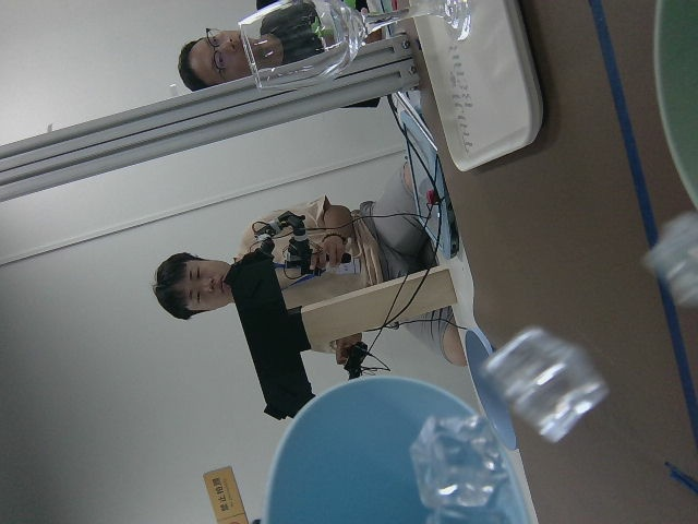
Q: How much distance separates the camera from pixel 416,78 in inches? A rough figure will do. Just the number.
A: 25
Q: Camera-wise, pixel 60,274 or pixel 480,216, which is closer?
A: pixel 480,216
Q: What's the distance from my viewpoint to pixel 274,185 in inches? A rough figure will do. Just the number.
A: 101
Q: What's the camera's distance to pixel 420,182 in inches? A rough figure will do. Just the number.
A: 47
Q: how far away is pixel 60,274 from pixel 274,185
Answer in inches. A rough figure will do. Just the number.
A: 46
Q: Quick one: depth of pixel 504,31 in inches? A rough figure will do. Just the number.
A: 15
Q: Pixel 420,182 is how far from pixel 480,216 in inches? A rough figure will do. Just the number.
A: 24
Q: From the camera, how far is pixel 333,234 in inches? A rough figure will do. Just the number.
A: 66
